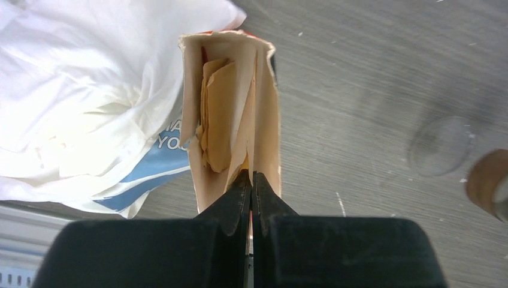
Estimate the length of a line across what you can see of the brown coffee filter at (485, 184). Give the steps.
Real span: about 5.2 cm
Edges: (484, 209), (488, 154)
Apparent span = sqrt((488 - 484)^2 + (209 - 154)^2) = 55 px
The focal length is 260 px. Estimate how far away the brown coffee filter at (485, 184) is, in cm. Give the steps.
Distance from the camera = focal length * real span / apparent span = 260 * 5.2 / 55 = 24.6 cm
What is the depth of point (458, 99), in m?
0.308
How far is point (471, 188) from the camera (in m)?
0.252
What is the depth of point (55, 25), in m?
0.201
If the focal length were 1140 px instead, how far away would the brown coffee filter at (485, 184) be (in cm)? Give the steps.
Distance from the camera = focal length * real span / apparent span = 1140 * 5.2 / 55 = 107.8 cm
